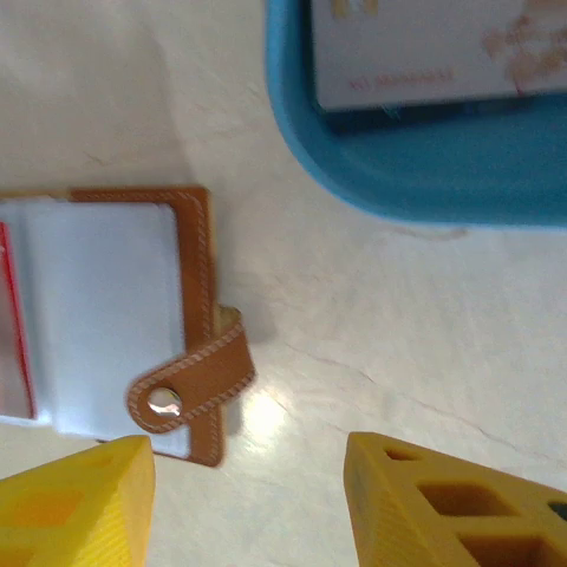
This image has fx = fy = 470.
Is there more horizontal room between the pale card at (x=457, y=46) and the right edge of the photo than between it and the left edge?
No.
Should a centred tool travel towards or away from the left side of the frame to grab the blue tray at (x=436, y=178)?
Away from.
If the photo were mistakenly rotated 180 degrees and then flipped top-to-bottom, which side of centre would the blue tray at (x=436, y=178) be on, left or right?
Left.
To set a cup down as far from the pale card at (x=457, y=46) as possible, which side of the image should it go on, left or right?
Left.
